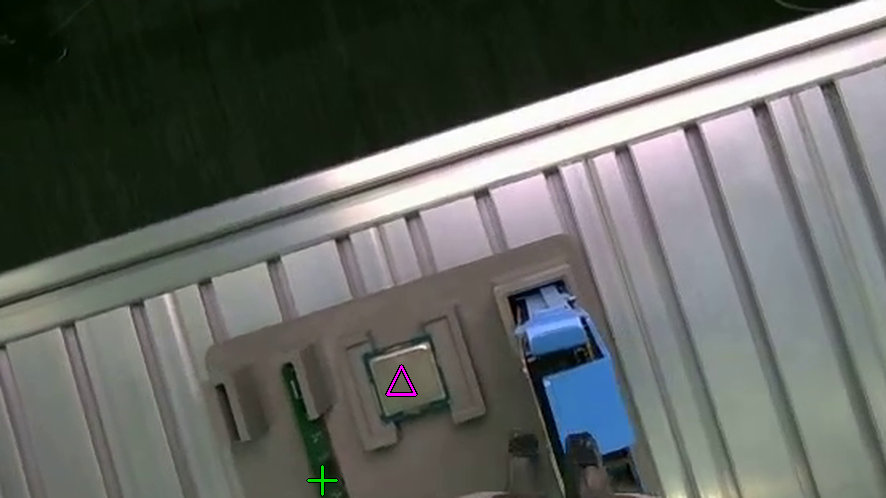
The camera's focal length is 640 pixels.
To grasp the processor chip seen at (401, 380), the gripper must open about 3.4 cm.
